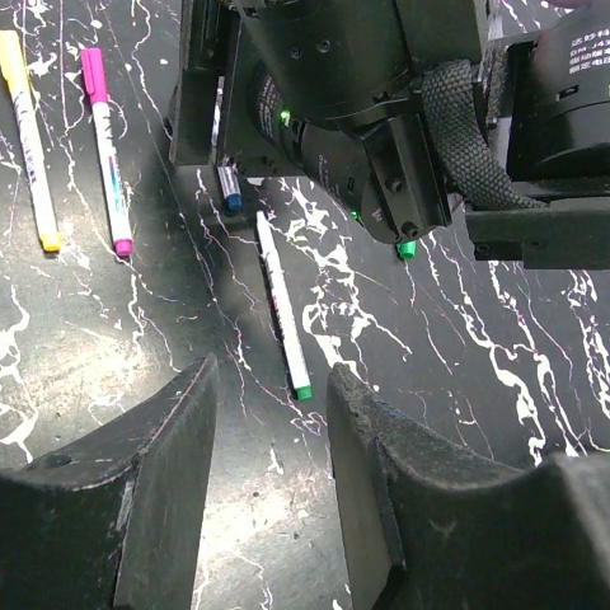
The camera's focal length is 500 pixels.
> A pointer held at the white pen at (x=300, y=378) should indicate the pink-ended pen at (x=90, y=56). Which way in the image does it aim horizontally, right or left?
left
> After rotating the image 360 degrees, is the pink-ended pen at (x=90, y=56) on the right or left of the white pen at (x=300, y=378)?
left
